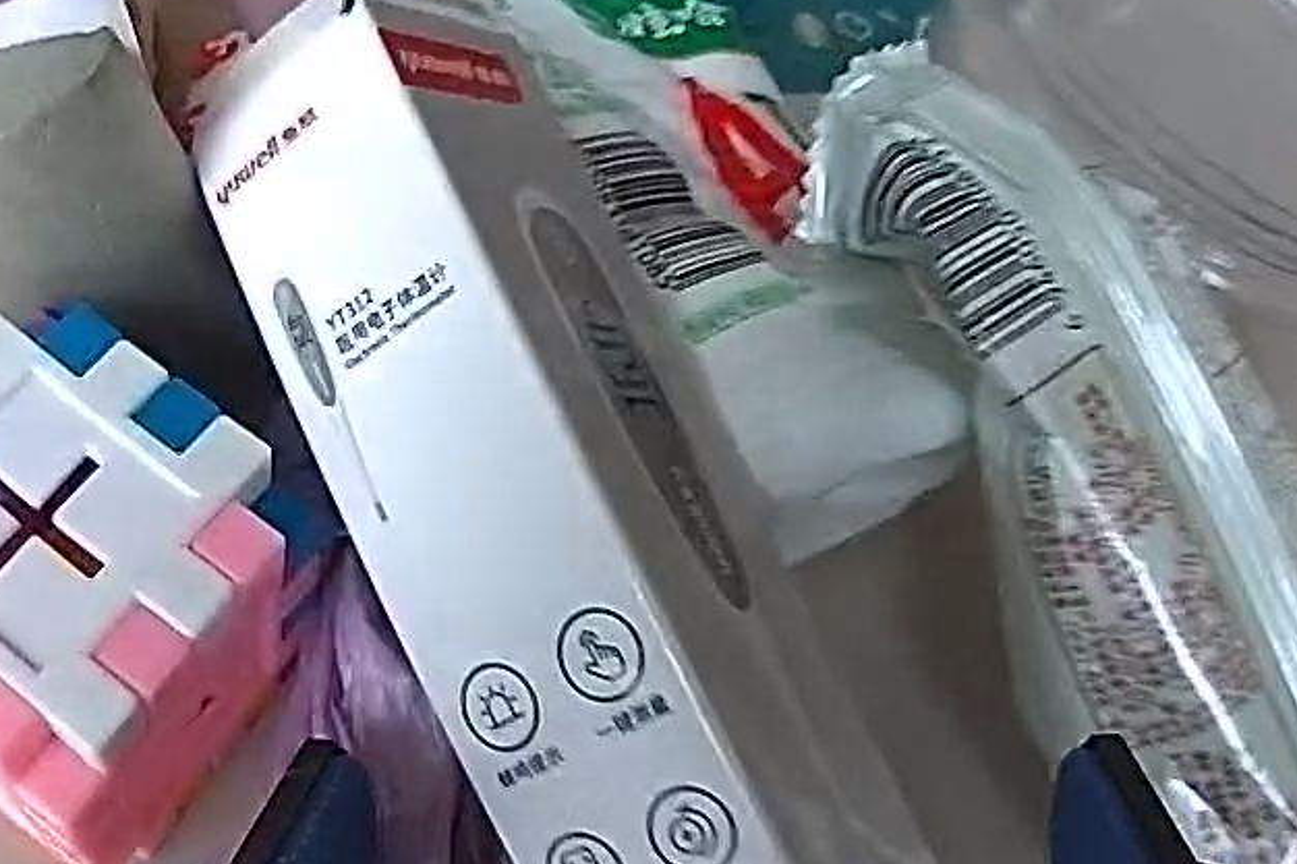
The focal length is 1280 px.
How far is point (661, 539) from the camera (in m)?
0.109
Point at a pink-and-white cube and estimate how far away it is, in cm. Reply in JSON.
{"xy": [50, 545], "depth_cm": 9.8}
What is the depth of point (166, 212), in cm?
11.2
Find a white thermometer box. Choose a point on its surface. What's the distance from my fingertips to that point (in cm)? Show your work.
Where the fingertips would meet: at (716, 808), depth ≈ 13.1 cm
White thermometer box: at (545, 498), depth ≈ 10.5 cm
Ahead = object depth - fingertip depth = 10.5 - 13.1 = -2.6 cm
Right of the fingertips ≈ -1.4 cm
Down from the fingertips ≈ -3.3 cm
Straight-line distance = √(ahead² + right² + down²) = √((-2.6)² + (-1.4)² + (-3.3)²) = 4.4 cm
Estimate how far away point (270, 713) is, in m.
0.134
